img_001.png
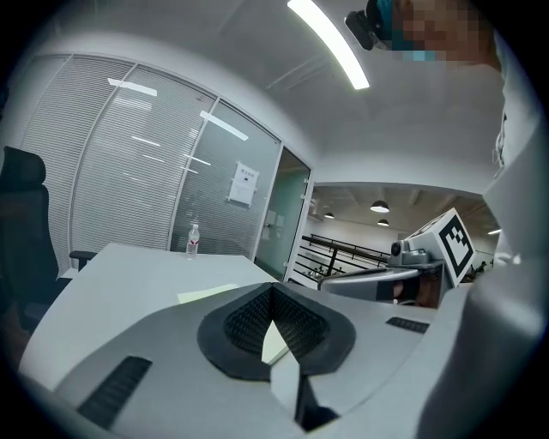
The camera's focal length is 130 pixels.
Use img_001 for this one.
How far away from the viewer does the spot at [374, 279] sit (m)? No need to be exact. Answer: roughly 0.1 m
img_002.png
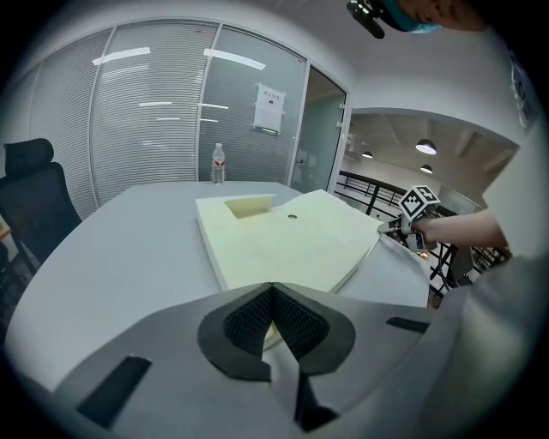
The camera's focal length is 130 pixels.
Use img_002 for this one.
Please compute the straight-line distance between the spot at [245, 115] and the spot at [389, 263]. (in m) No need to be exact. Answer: roughly 1.5 m
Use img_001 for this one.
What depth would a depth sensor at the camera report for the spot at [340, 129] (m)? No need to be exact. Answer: roughly 2.2 m
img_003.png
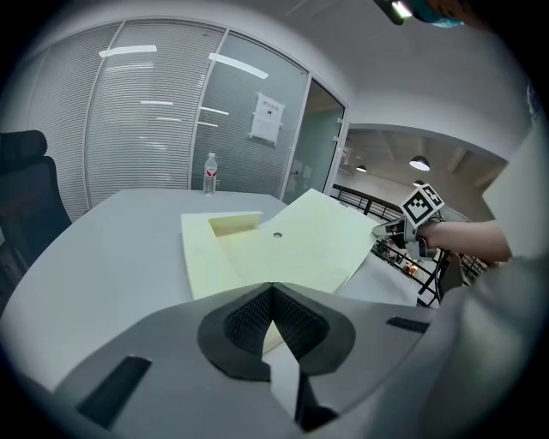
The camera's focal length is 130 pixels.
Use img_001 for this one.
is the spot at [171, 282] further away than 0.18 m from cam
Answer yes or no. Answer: yes
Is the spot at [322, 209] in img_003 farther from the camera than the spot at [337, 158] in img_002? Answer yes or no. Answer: no
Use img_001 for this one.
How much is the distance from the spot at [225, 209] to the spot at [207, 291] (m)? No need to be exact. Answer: roughly 1.1 m
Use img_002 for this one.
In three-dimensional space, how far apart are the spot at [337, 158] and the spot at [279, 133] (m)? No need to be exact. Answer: roughly 1.2 m
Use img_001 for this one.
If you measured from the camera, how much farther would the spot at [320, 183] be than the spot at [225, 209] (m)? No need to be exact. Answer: roughly 1.0 m
